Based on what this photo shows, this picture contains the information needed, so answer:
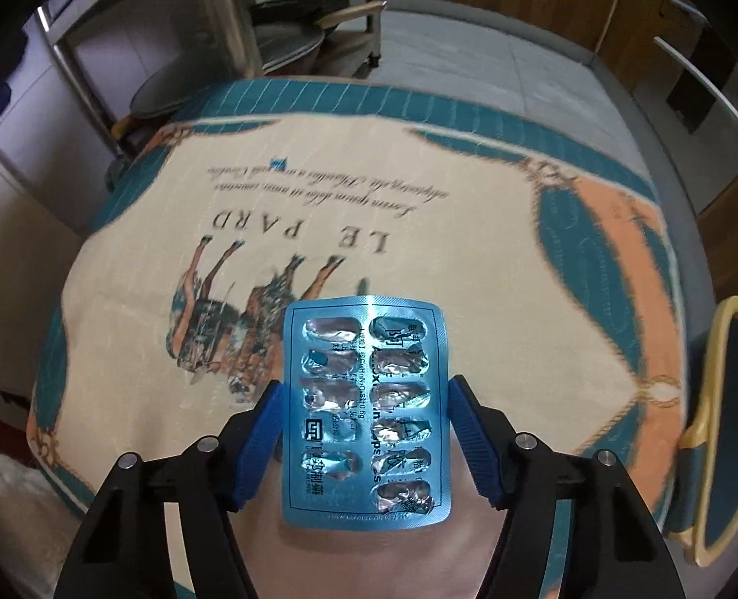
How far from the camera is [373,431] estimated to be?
10.0 cm

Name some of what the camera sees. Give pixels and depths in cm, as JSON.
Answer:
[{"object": "printed cushion", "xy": [465, 261], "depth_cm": 15.6}, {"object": "empty blue blister pack", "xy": [366, 411], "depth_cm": 10.4}]

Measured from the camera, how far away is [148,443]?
117 mm

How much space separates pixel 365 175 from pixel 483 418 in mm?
154

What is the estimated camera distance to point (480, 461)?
7.4 cm

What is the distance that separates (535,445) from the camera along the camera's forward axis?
0.219ft

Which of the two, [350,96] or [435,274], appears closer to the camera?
[435,274]

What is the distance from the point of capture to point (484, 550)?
9.8cm

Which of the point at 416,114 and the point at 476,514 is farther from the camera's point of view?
the point at 416,114

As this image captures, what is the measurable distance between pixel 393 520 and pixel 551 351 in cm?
11.4

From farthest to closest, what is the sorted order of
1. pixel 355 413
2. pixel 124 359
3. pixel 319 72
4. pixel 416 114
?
1. pixel 319 72
2. pixel 416 114
3. pixel 124 359
4. pixel 355 413

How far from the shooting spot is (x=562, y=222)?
16.4 cm

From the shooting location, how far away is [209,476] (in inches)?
2.30

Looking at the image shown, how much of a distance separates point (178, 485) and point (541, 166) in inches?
10.33

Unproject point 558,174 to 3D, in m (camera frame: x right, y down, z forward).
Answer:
(0.143, -0.096, 0.178)

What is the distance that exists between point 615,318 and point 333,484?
181mm

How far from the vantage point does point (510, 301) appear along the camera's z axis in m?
0.146

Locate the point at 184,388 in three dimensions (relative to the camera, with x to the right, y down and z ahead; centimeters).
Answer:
(-9.7, 4.6, 13.0)
